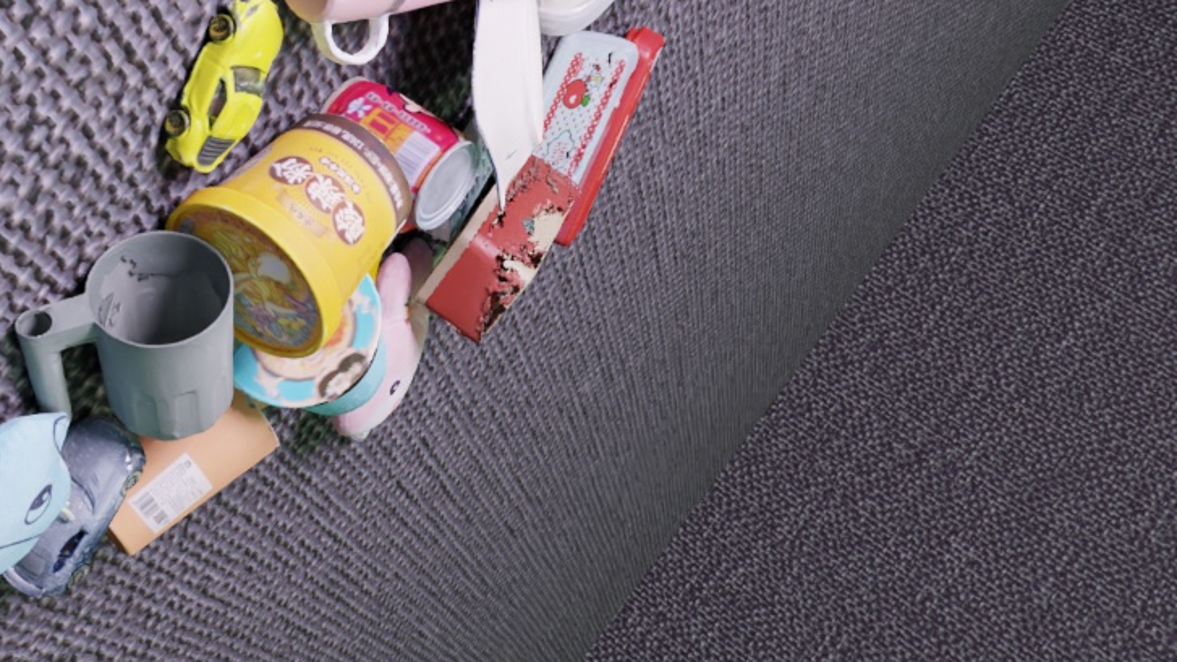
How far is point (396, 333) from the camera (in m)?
1.232
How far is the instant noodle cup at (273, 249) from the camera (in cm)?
90.1
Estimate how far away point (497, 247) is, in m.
1.111
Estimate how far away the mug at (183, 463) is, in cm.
98.2
